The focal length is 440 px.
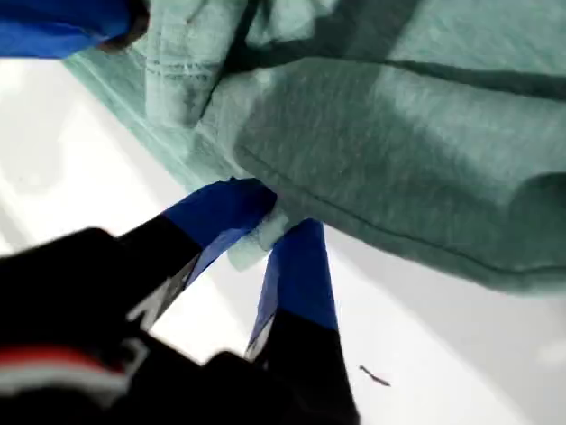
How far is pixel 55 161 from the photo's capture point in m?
0.196

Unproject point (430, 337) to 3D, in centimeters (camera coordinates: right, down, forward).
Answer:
(4.2, 3.6, 12.8)

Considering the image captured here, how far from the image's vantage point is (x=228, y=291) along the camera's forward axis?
17.7 cm

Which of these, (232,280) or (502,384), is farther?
(232,280)

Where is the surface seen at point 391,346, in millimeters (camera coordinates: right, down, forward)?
(34, 42, 139)

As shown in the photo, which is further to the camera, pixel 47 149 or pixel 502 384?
pixel 47 149

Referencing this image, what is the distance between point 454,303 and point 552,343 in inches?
0.91

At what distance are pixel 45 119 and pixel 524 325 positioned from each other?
0.609 ft

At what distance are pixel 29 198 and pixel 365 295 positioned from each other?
187 mm

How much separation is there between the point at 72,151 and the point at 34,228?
9.0 cm

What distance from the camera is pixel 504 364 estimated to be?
0.119m

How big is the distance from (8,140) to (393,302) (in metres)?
0.188

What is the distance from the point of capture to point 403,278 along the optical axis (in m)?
0.122

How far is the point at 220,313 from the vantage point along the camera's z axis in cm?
18.9

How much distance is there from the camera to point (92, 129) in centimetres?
17.0

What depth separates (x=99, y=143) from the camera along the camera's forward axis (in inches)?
6.79

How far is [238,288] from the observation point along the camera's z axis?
0.568 ft

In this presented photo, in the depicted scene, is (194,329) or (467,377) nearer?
(467,377)

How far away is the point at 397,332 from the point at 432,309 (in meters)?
0.017

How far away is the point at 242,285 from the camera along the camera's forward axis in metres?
0.171

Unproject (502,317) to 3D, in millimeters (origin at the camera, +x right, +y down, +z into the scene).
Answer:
(55, 26, 111)
